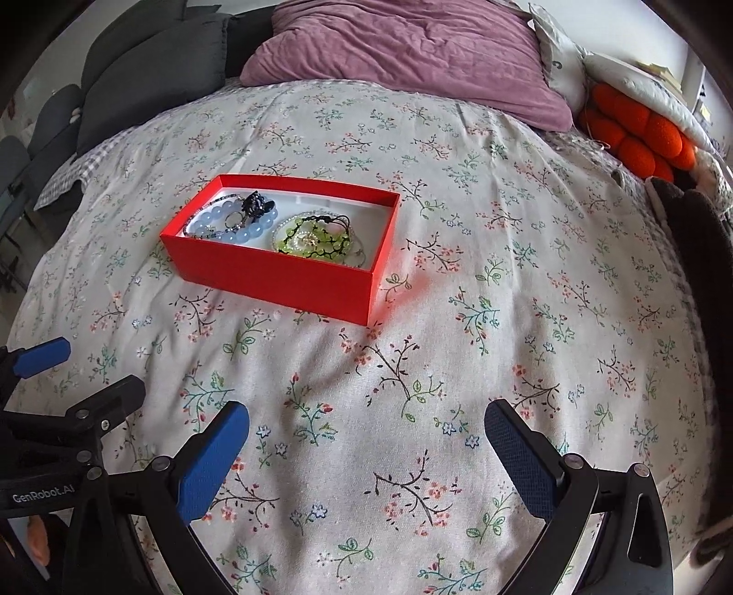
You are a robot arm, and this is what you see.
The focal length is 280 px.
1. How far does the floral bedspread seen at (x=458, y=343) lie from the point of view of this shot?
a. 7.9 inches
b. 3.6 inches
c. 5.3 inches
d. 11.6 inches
a.
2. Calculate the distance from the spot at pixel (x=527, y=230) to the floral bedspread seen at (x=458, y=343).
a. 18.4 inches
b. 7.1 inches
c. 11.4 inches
b.
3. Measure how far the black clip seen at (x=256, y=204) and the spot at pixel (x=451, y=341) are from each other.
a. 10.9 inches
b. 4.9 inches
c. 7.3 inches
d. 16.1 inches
c.
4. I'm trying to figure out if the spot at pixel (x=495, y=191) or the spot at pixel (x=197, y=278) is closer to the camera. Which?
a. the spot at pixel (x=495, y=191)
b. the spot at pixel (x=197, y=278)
b.
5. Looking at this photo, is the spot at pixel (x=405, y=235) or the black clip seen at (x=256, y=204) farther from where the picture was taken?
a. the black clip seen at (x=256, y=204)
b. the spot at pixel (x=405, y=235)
b.
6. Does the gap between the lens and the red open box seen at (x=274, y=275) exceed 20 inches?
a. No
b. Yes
a.
